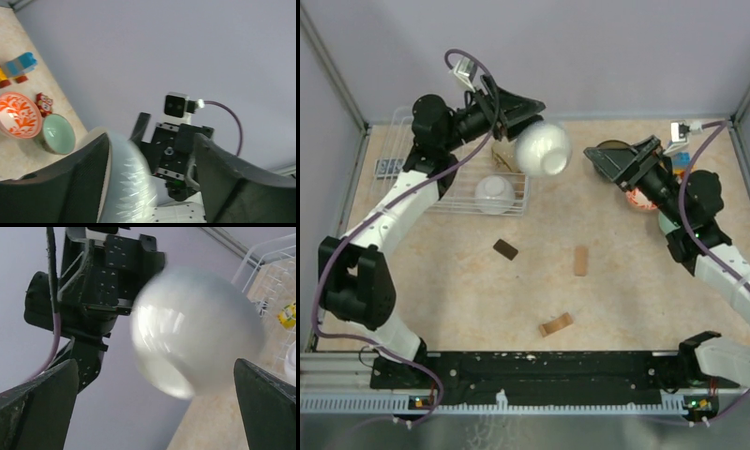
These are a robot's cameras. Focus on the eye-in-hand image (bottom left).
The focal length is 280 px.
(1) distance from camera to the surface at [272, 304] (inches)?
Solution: 27.5 in
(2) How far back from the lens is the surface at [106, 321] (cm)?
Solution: 36.7 cm
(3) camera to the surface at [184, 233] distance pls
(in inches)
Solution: 33.3 in
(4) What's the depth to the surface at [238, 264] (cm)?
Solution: 89.4 cm
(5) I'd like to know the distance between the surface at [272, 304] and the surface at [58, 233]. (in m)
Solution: 0.605 m
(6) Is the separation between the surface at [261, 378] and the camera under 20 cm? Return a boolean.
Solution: True
